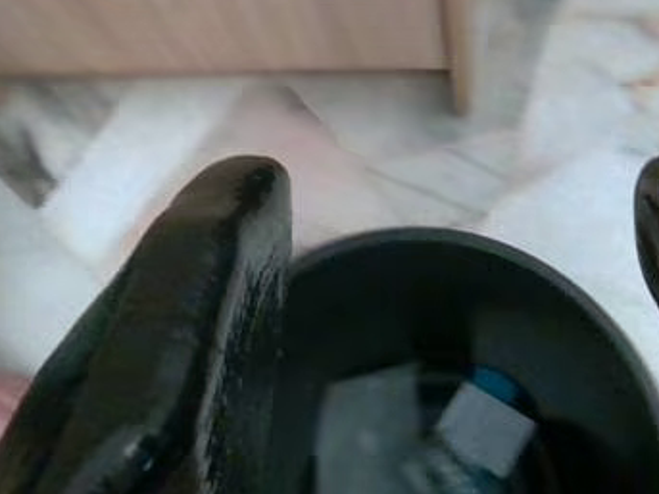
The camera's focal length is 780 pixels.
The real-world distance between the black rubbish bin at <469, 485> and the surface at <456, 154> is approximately 13.0 inches.
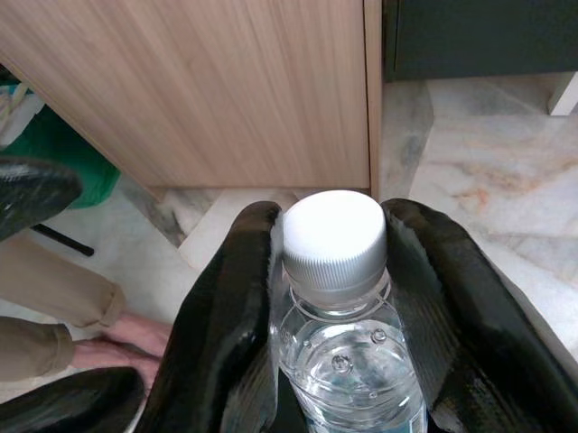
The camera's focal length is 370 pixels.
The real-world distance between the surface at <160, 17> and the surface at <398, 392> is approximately 19.7 inches.
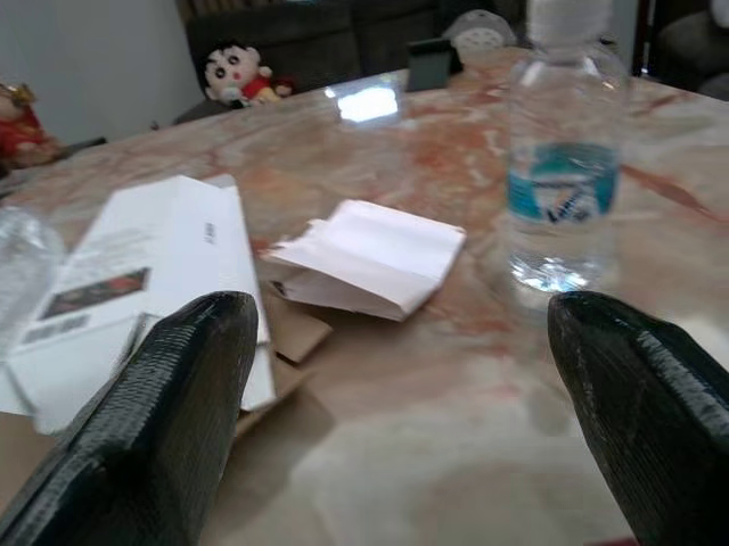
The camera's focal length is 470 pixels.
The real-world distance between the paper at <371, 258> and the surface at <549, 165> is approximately 4.3 inches.
